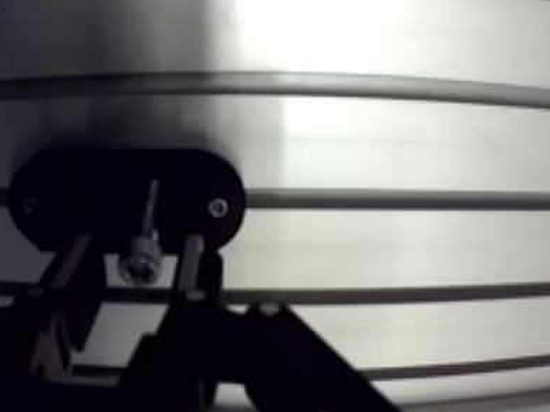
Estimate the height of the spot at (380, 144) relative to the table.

Relative to the table, the height of the spot at (380, 144) is 0mm.

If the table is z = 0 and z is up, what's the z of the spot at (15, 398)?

Relative to the table, the height of the spot at (15, 398) is 147mm.

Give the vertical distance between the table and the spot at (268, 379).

Relative to the table, the height of the spot at (268, 379) is 122mm.

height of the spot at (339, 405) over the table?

Measured up from the table, the spot at (339, 405) is at 141mm.

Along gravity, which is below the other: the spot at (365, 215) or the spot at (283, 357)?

Of the spot at (365, 215) and the spot at (283, 357), the spot at (365, 215) is lower.

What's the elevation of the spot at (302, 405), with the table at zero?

Relative to the table, the height of the spot at (302, 405) is 136mm.

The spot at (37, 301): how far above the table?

Relative to the table, the height of the spot at (37, 301) is 107mm.

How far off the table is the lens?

The camera is 217mm above the table.

